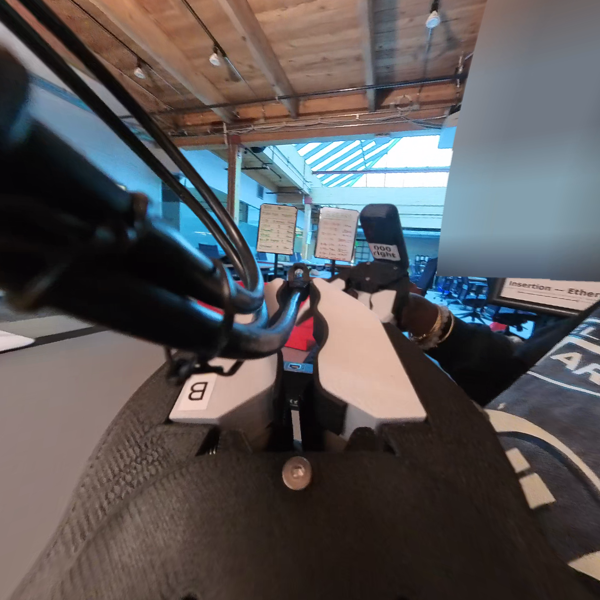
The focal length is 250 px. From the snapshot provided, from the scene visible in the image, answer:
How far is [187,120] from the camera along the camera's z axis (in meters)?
4.880

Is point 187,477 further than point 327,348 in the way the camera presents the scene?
No

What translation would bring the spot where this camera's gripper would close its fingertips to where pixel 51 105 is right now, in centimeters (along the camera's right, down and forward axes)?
(-354.3, -276.3, 344.4)

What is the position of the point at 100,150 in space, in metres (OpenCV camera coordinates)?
(-3.377, -2.527, 4.254)

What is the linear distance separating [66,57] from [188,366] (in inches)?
268.08

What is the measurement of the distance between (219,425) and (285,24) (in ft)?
13.761

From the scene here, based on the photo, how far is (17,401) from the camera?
270 millimetres

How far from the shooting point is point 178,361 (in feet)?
0.248

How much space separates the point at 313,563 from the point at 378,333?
6.4 cm

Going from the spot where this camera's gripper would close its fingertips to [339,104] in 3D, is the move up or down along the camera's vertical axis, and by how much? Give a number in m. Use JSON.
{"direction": "up", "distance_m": 3.109}

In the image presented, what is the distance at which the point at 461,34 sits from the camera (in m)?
2.738

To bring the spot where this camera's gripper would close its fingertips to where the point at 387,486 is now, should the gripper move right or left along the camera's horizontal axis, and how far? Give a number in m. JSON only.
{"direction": "right", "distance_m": 0.017}

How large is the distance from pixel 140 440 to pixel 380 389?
0.200ft

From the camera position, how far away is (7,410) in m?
0.255

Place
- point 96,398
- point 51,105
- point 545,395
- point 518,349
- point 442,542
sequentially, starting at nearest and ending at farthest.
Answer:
point 442,542 → point 545,395 → point 96,398 → point 518,349 → point 51,105

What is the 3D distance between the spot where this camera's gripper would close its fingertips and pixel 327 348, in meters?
0.066

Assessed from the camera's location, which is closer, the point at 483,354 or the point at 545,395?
the point at 545,395

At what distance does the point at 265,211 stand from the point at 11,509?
1.686 metres

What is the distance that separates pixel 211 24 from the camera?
9.536 ft

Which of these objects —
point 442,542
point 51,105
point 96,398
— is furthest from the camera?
point 51,105

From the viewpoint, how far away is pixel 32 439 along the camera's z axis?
0.720 ft

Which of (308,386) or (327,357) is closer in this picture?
(327,357)

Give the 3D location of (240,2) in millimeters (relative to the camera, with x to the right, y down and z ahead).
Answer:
(-593, -2981, 2521)

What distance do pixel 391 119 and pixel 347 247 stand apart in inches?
133.55

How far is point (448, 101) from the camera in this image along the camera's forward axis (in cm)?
350.9

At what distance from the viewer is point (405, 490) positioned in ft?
0.154

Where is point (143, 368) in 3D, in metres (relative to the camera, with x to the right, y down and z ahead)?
(-0.229, 0.100, 0.369)
